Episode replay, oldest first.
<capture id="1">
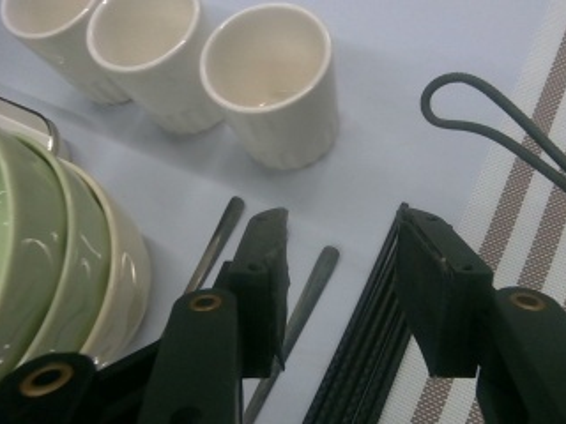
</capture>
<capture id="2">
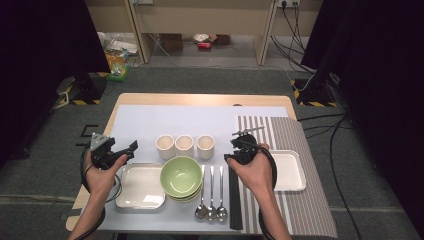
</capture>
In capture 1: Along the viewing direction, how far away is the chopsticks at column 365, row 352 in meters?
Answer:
Roughly 0.189 m.
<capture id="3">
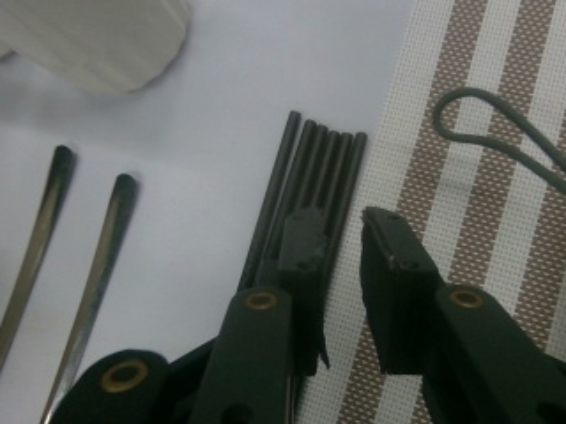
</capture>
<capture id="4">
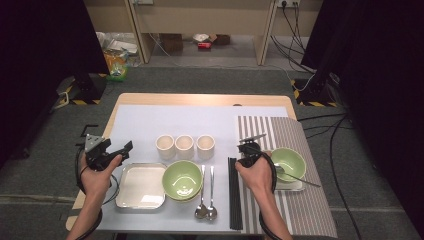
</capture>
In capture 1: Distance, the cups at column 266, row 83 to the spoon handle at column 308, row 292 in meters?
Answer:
I'd say 0.123 m.
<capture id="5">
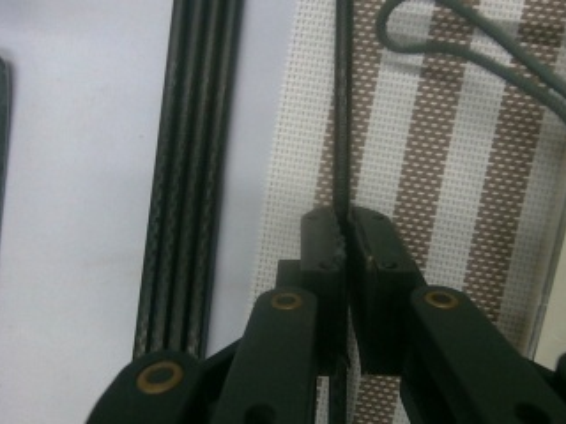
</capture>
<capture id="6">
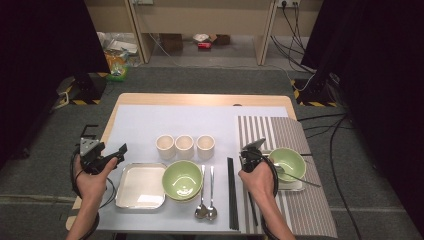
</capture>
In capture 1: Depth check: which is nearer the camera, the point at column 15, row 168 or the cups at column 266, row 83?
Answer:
The point at column 15, row 168 is nearer.
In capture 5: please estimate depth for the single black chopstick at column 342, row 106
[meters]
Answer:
Roughly 0.105 m from the viewpoint.
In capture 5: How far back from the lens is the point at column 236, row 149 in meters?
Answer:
About 0.112 m from the camera.
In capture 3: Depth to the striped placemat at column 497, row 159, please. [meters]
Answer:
Maybe 0.126 m.
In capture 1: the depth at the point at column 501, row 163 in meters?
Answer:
Looks like 0.206 m.
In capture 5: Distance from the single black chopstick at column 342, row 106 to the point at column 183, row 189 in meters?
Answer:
0.051 m or so.
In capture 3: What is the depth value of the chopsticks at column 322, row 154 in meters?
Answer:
The depth is 0.138 m.
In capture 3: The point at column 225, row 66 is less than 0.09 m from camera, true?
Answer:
No.
